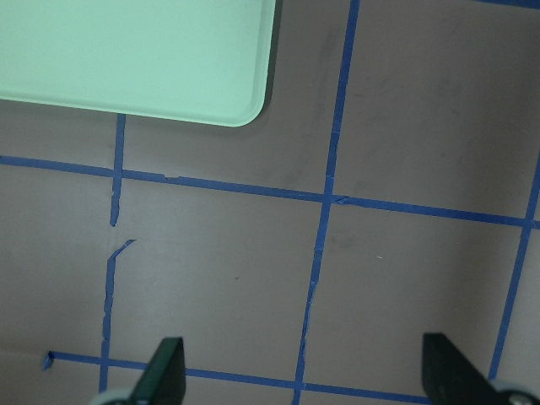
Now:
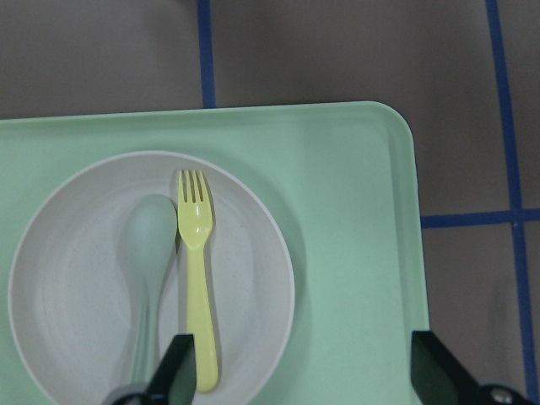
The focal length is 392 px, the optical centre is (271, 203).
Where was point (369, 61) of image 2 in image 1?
out of view
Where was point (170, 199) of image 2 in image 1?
out of view
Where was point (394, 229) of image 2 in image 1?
out of view
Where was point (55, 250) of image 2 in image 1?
out of view
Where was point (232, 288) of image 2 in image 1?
out of view
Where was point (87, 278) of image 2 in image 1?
out of view
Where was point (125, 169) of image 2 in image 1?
out of view
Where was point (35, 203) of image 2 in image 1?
out of view
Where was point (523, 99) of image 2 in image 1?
out of view
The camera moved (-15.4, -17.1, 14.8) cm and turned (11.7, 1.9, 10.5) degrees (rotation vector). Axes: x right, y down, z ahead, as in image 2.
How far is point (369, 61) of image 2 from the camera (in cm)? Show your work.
Match in image 1: out of view, so can't triangulate
Depth by eye ≈ 31.4 cm
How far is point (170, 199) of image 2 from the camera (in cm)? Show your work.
Match in image 1: out of view, so can't triangulate
Depth by eye ≈ 29.7 cm
